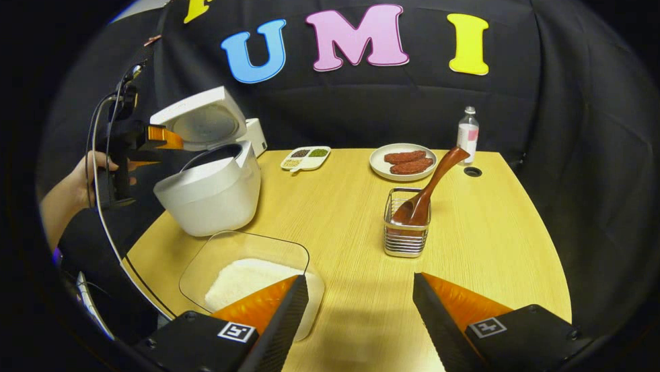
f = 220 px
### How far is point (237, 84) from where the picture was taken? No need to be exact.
31in

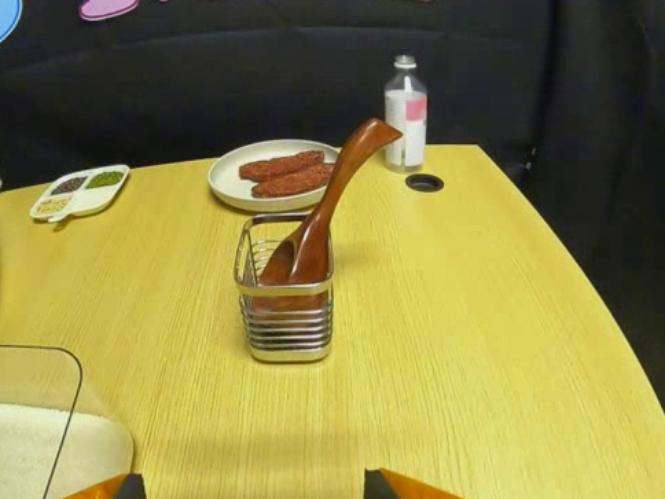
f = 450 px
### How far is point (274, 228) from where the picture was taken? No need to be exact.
16in

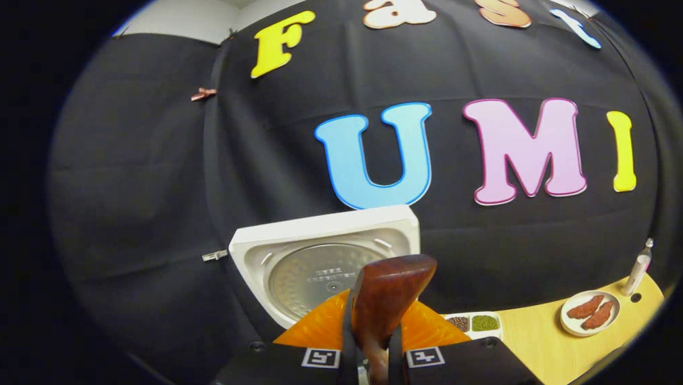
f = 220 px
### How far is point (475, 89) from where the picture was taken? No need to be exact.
17in

